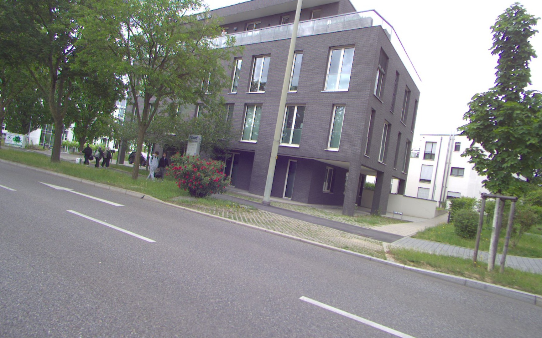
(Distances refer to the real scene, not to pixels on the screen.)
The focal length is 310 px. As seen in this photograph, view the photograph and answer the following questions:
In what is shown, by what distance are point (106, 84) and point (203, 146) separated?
680cm

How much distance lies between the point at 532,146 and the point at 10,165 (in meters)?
20.9

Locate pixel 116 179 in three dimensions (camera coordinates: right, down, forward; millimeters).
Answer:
(-6499, 446, 13160)

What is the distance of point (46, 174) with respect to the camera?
14.2 m

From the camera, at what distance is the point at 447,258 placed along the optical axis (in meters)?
7.73

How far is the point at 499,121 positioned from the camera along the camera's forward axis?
6.84 metres

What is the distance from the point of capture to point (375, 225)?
14481 mm

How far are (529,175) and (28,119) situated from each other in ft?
145

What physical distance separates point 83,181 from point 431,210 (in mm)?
24268

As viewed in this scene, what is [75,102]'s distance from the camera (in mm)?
39144

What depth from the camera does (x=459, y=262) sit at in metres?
7.13

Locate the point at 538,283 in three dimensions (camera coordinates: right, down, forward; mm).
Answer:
(5226, 2160, 5886)

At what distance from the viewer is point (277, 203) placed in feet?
58.3

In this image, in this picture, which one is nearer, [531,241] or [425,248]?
[425,248]

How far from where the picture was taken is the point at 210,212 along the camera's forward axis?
385 inches

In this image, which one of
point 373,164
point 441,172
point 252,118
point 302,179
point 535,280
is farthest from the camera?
point 441,172

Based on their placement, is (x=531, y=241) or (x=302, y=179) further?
(x=302, y=179)

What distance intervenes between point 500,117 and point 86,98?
4340 centimetres

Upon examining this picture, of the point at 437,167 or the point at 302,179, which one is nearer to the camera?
the point at 302,179

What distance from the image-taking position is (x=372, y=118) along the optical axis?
18494mm

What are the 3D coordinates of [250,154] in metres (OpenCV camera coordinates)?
(-1.60, -1.08, 23.76)

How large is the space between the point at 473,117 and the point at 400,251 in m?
3.67

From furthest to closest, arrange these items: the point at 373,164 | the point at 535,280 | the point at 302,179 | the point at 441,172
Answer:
the point at 441,172, the point at 302,179, the point at 373,164, the point at 535,280
